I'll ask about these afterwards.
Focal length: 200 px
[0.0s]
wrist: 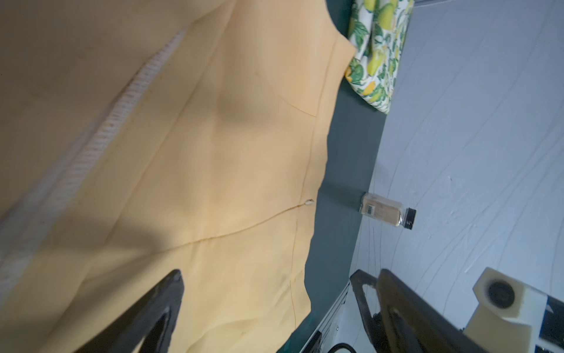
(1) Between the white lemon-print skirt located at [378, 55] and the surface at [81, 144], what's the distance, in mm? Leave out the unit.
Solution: 260
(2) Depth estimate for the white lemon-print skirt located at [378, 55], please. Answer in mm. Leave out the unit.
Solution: 219
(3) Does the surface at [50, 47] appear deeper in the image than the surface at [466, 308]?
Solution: No.
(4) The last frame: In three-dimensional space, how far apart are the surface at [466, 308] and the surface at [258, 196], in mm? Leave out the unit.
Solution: 571
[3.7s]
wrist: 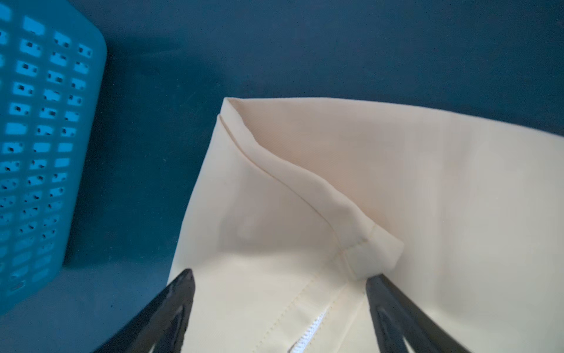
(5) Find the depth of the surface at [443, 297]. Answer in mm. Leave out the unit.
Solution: 102
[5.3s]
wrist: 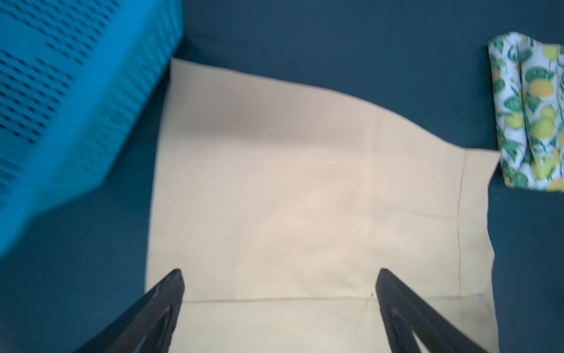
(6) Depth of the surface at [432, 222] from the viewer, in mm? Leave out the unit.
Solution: 243
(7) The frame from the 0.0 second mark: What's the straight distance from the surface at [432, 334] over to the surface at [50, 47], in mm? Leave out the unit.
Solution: 150
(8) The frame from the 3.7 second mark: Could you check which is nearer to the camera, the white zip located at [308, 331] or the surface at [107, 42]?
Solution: white zip located at [308, 331]
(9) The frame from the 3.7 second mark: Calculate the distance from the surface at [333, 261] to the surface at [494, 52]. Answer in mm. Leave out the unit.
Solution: 125
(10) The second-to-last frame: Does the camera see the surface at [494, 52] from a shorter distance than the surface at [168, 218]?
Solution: Yes.
